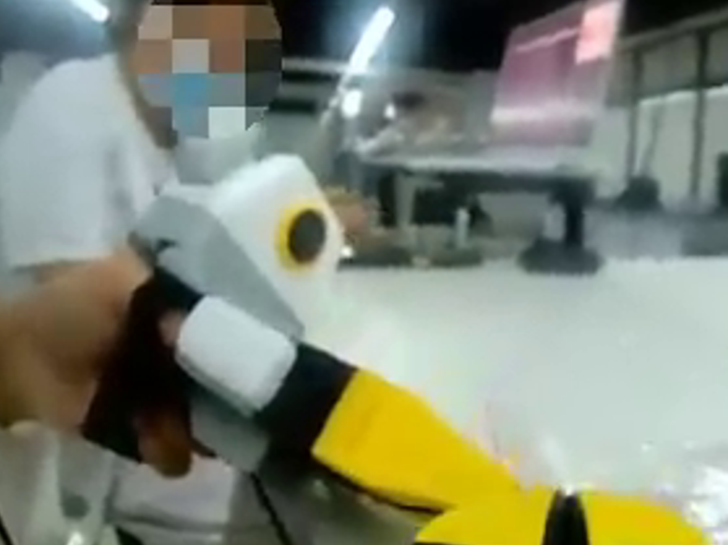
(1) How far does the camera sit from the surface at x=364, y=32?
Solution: around 4.94 metres
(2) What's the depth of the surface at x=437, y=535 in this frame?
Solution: around 0.09 metres
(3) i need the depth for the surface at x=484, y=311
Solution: around 0.44 metres
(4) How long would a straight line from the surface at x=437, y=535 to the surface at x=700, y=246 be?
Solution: around 2.36 metres
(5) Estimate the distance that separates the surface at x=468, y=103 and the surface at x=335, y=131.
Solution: around 1.35 metres
